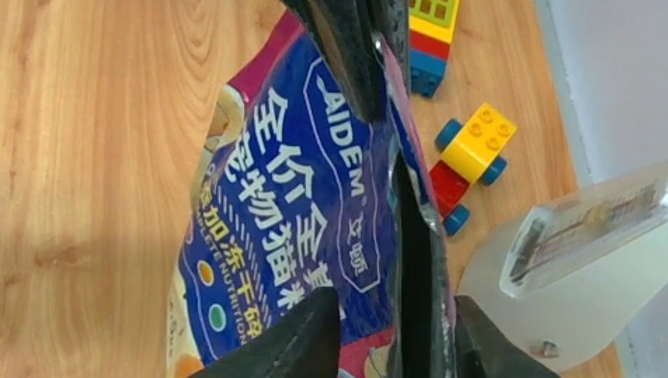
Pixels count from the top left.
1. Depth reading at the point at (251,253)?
about 23.1 centimetres
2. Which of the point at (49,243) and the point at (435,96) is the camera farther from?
the point at (435,96)
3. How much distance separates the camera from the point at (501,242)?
about 44.5 centimetres
